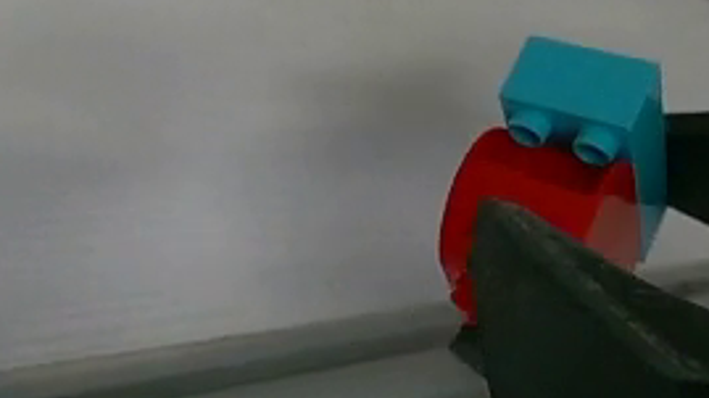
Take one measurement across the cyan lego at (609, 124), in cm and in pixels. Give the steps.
Physical span ≈ 4.8 cm
Edges: (525, 47), (665, 175)
Span in pixels = √((665 - 525)² + (175 - 47)²) = 190 px
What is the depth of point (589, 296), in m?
0.10
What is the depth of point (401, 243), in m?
0.41
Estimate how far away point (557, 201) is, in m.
0.23
